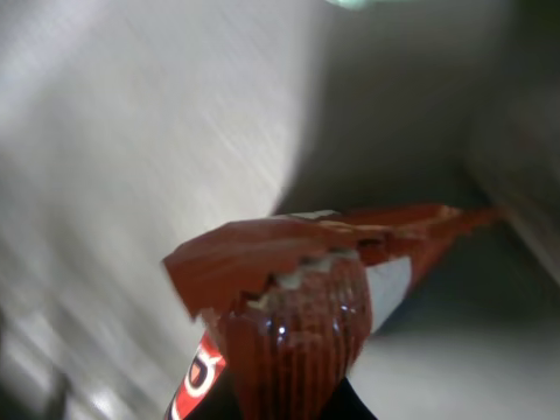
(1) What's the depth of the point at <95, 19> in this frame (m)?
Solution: 0.115 m
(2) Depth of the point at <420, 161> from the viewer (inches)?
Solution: 4.1 in
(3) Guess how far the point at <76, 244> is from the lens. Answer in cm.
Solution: 15.2 cm
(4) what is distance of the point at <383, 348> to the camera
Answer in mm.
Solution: 130 mm
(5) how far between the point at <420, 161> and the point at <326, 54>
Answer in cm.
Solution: 3.9 cm
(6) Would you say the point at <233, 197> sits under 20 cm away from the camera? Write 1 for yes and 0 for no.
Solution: 1
